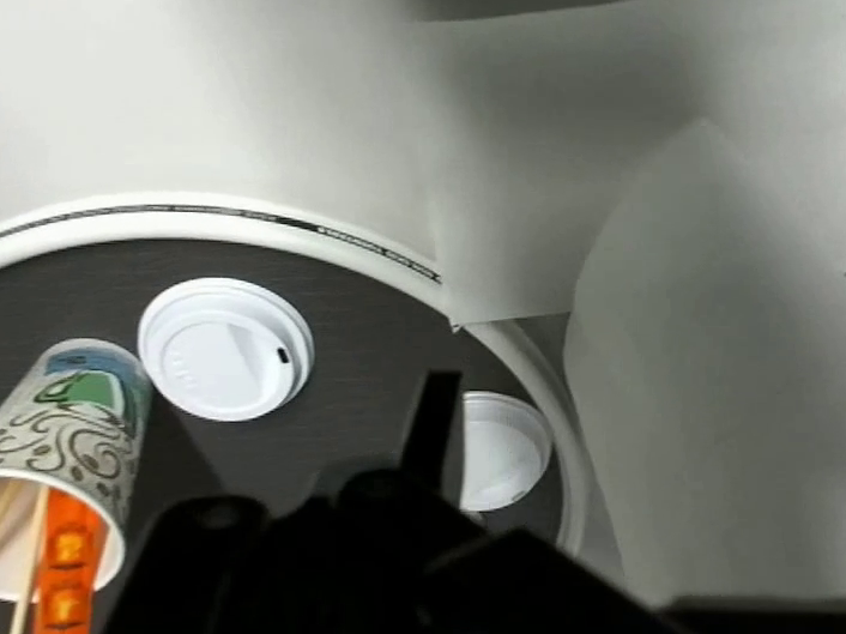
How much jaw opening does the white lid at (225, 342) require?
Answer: About 0.089 metres.
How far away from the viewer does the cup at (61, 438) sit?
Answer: About 0.408 metres from the camera.
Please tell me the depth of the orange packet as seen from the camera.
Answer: It's 0.421 metres away.
